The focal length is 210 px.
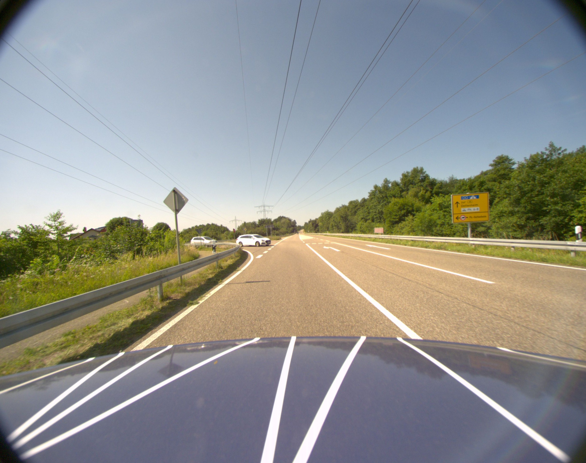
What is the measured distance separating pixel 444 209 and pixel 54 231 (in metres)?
39.7

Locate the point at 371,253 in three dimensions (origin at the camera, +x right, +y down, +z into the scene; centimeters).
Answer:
(499, 129, 1333)

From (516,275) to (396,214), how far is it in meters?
28.9

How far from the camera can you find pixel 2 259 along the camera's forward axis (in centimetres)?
1240

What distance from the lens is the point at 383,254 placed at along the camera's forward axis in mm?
12970

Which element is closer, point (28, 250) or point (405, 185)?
point (28, 250)

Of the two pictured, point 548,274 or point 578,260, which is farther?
point 578,260

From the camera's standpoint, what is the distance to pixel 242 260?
12286 millimetres

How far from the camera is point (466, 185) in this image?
140 feet

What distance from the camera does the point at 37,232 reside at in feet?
47.1

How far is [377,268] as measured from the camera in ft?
28.4

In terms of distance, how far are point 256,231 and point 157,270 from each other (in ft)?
182

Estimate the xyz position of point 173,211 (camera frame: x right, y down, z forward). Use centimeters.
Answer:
(-353, -63, 599)

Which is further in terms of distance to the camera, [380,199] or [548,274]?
[380,199]

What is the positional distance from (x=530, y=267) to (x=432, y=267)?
3.14m

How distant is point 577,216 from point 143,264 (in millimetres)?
27589

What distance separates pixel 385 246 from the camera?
17771 mm

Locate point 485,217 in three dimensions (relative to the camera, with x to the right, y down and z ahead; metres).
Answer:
(12.47, -1.08, 13.44)

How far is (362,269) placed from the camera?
836 centimetres

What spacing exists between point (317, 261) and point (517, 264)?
8.13m

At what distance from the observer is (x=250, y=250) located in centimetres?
2043

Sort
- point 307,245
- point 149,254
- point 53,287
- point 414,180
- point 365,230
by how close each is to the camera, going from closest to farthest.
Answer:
1. point 53,287
2. point 149,254
3. point 307,245
4. point 365,230
5. point 414,180

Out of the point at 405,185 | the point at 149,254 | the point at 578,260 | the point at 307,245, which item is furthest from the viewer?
the point at 405,185
